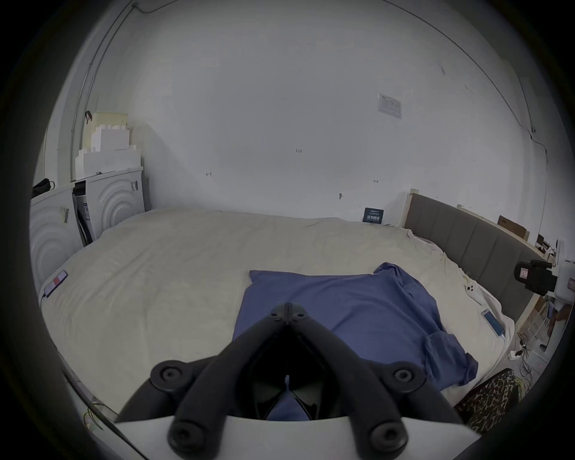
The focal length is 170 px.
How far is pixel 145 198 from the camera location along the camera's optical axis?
45.97 inches

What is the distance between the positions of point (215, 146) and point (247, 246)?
0.834 meters

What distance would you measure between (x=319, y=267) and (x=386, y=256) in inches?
14.69

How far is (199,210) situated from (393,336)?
1261 millimetres

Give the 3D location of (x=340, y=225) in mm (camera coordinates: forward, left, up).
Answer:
(1085, -342, 37)

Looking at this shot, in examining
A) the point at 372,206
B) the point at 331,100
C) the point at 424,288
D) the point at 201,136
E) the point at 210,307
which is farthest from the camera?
the point at 372,206

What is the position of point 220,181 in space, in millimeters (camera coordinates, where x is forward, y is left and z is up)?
(1150, 495, 359)

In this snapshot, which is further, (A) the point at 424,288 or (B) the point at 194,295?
(A) the point at 424,288

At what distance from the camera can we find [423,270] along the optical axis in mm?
603

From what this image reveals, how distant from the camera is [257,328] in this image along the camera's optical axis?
0.078 metres

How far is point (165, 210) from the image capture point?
3.341ft

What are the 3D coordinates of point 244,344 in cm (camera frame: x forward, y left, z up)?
(6.5, 2.0, -5.2)

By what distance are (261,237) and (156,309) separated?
1.807 feet

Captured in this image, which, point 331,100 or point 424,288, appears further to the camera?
point 331,100

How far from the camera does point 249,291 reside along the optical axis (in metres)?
0.452

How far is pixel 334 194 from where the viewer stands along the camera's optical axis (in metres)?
1.197

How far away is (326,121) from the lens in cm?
100.3

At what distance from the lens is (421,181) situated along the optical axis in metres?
1.132

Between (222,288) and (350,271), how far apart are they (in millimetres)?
447

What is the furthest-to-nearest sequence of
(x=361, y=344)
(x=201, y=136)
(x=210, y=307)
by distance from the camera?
(x=201, y=136) → (x=210, y=307) → (x=361, y=344)

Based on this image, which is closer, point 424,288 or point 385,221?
point 424,288

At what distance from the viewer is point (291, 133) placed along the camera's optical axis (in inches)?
40.87

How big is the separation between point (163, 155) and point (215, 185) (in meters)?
0.551
